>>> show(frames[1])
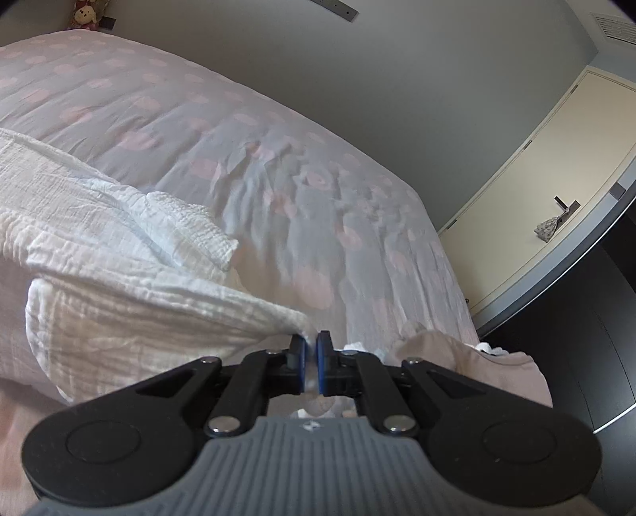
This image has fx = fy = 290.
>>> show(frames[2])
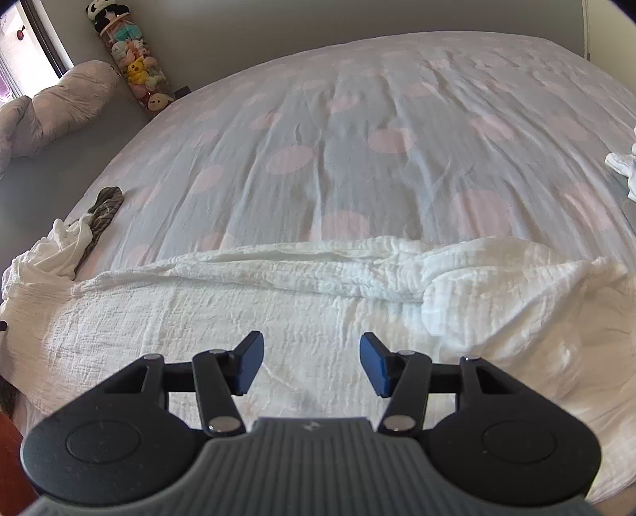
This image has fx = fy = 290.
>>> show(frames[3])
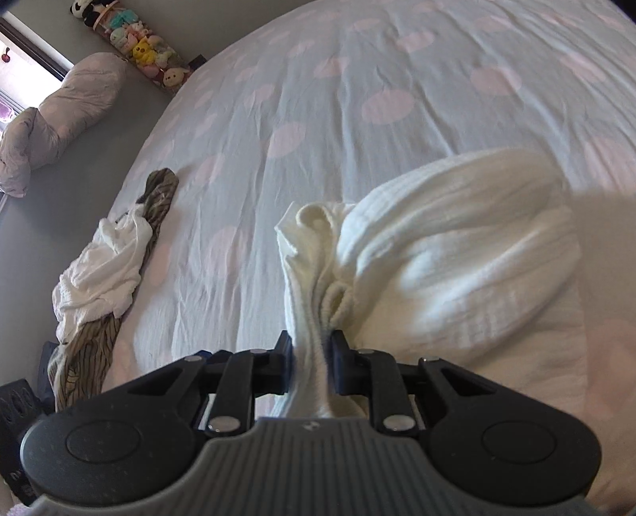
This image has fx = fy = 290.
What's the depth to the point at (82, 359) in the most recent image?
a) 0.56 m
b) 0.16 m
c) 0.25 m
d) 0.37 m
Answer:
d
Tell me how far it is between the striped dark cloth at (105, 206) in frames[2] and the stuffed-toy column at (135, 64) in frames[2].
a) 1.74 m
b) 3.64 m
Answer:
a
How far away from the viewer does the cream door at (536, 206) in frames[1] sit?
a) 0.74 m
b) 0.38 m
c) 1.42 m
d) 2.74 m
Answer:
c
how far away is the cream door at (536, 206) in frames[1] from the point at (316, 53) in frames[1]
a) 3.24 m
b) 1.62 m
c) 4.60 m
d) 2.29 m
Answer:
b
